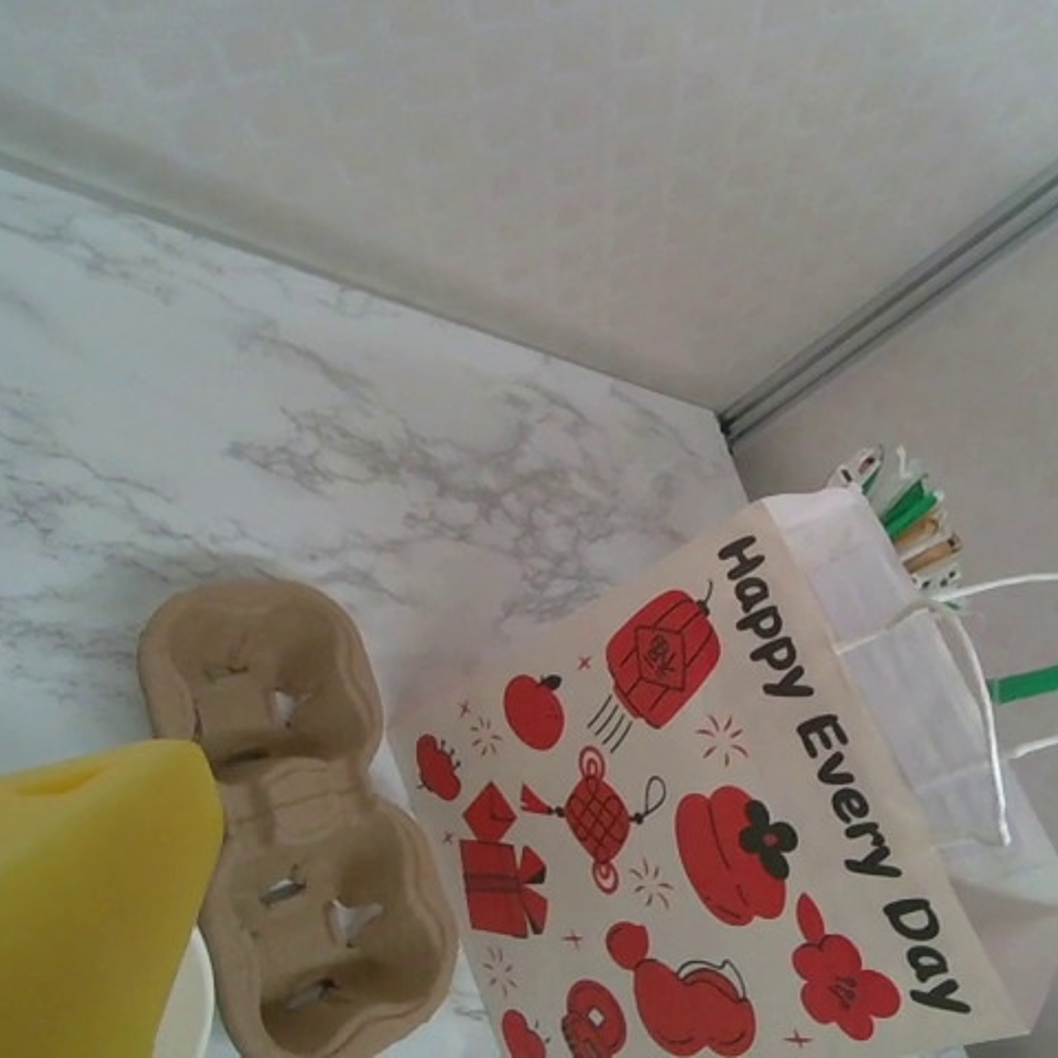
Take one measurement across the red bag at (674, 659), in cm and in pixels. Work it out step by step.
Actual span ≈ 4.3 cm
Opposite edges: (630, 620), (702, 685)
Span in pixels = √((702 - 630)² + (685 - 620)²) = 97 px
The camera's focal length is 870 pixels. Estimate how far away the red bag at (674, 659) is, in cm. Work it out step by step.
Depth = focal length × actual span / span in pixels = 870 × 4.3 / 97 = 38.6 cm
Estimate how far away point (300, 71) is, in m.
0.51
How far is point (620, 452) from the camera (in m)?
0.80
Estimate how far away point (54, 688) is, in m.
0.37
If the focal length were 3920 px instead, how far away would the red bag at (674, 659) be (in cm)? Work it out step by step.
Depth = focal length × actual span / span in pixels = 3920 × 4.3 / 97 = 173.8 cm
